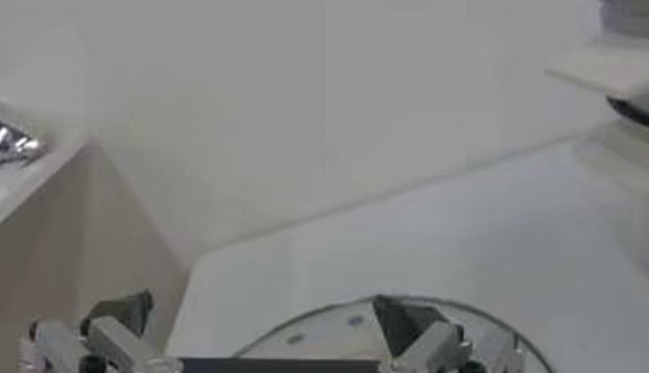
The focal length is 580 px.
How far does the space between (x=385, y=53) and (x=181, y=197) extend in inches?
12.12

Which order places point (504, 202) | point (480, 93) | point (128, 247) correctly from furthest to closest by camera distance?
1. point (128, 247)
2. point (480, 93)
3. point (504, 202)

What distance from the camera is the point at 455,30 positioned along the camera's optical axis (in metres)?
0.666

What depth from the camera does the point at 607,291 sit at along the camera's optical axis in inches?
18.65

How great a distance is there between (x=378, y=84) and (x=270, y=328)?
12.10 inches

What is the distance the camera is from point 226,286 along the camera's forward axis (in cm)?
65.6

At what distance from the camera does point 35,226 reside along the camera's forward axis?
740 mm

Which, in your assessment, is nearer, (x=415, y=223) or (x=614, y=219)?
(x=614, y=219)

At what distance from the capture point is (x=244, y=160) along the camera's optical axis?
28.08 inches

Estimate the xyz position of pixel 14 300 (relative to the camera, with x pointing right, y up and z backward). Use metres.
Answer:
(-0.445, -0.165, -0.779)

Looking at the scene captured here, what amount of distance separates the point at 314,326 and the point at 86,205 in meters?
0.384

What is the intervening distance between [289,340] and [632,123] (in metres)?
0.306

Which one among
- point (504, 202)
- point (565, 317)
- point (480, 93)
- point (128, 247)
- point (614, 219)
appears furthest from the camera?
point (128, 247)

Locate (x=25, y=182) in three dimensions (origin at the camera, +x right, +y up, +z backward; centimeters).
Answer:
(-30.2, 0.3, -54.6)

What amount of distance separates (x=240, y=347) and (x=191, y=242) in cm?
24.6

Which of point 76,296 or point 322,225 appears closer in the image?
point 322,225

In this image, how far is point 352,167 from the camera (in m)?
0.719

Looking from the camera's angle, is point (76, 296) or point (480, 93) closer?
point (480, 93)

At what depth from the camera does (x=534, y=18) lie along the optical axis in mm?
665

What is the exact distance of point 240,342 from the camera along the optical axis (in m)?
0.546

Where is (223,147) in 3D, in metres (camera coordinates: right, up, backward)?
(-0.128, 0.048, -0.707)

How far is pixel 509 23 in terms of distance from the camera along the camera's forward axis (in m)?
0.665

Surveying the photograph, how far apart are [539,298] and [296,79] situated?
35.1 centimetres
